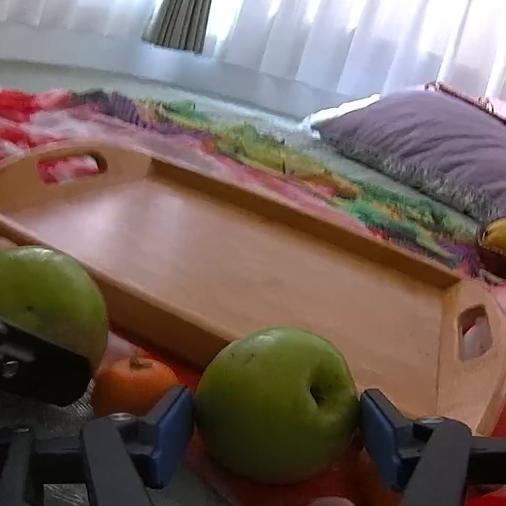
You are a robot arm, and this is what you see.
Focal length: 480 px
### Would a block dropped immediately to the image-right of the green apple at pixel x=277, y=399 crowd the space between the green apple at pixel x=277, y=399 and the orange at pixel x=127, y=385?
No

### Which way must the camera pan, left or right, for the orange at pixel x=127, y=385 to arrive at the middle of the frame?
Left

